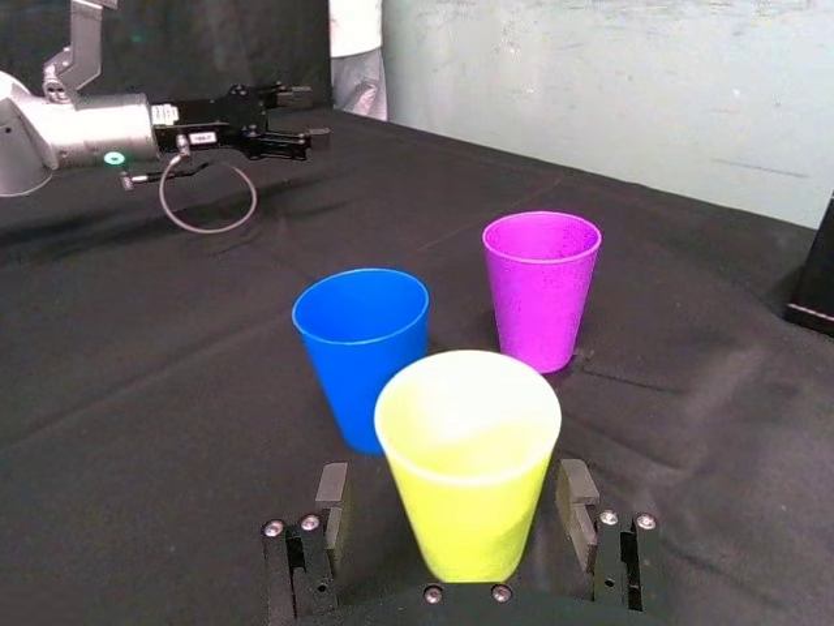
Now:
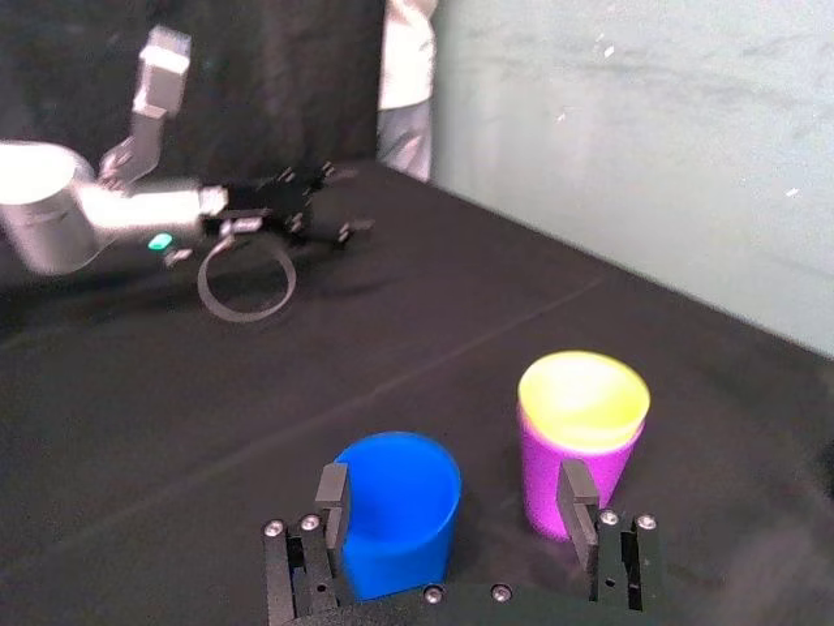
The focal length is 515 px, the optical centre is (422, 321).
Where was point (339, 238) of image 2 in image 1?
[296, 141]
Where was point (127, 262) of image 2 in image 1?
[85, 206]
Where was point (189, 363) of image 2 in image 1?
[156, 280]
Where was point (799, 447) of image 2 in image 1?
[752, 286]
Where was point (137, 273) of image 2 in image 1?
[97, 215]
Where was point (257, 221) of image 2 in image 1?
[211, 134]
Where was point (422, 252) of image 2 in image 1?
[384, 174]
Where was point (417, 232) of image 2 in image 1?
[377, 160]
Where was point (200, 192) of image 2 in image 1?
[149, 107]
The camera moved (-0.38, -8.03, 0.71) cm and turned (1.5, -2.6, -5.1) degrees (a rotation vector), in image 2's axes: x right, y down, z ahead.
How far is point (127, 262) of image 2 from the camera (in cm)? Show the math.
Match in image 1: (85, 206)
Lens distortion: small
Corrected for the turn = (85, 206) rotated by (-1.5, 2.6, 5.1) degrees = (130, 196)
Shift in y = 196 - 262 = -66 px
Pixels from centre = 196 - 321 = -125 px
Depth = (focal length × move down - pixels from centre × move ahead) / shift = (515 × (-8.03) - (-125) × 0.71) / (-66) = (-4135.45 - (-88.75)) / (-66) = -4046.7 / (-66) = 61.3 cm
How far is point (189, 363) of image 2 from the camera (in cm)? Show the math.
Match in image 1: (156, 280)
Lens distortion: small
Corrected for the turn = (156, 280) rotated by (-1.5, 2.6, 5.1) degrees = (189, 272)
Shift in y = 272 - 363 = -91 px
Pixels from centre = 272 - 321 = -49 px
Depth = (focal length × move down - pixels from centre × move ahead) / shift = (515 × (-8.03) - (-49) × 0.71) / (-91) = (-4135.45 - (-34.79)) / (-91) = -4100.66 / (-91) = 45.1 cm
